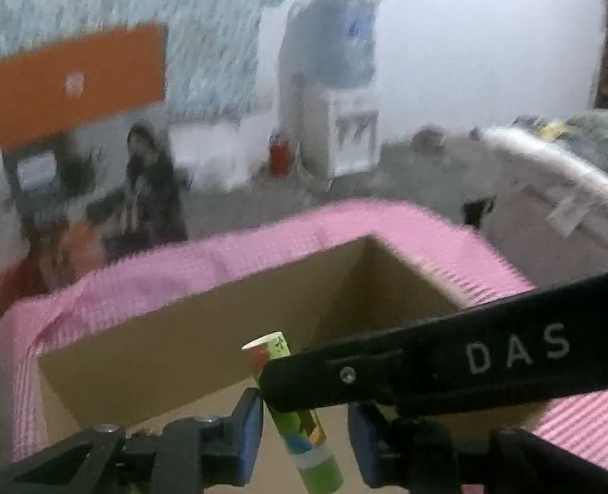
depth to the surface at x=89, y=172: 107 cm
camera proximity the surface at x=248, y=143 vs the surface at x=164, y=235: the surface at x=164, y=235
the surface at x=132, y=148 camera distance: 111 cm
additional distance the surface at x=55, y=93 beyond the surface at x=195, y=446: 84 cm
the surface at x=173, y=127 depth estimate: 176 cm
